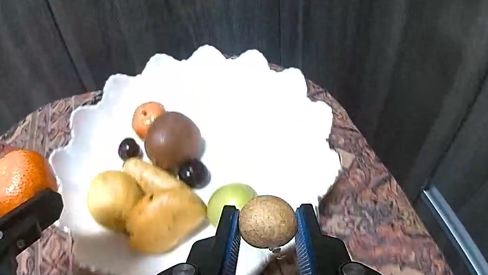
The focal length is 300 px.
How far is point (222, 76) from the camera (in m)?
0.35
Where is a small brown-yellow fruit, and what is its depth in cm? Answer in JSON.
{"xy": [266, 220], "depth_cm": 10.5}
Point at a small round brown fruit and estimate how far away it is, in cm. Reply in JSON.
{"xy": [174, 140], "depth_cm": 28.2}
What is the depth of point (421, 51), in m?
0.29
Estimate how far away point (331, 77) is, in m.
0.52
